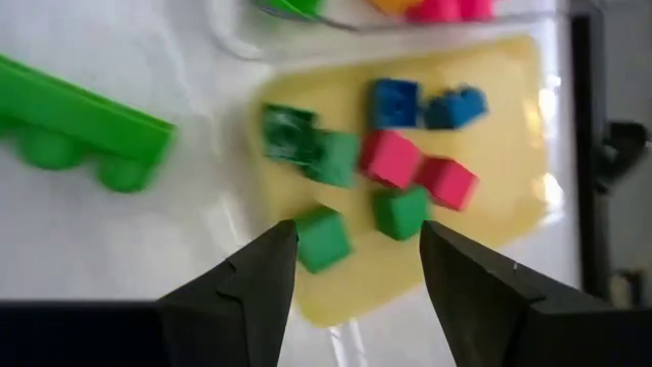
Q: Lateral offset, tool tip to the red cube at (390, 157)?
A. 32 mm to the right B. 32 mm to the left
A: A
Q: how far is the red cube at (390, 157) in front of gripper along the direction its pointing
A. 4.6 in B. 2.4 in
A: A
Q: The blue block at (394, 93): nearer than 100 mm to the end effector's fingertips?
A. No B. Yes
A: A
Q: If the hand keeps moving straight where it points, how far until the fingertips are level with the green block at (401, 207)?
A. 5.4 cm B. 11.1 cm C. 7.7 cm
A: B
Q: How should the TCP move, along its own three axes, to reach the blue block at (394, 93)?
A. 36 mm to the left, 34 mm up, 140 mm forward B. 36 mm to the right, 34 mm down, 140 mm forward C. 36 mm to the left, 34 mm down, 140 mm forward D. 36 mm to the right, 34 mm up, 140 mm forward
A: D
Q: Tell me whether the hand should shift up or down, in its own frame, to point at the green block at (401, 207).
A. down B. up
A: A
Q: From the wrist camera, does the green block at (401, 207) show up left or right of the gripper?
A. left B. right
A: B
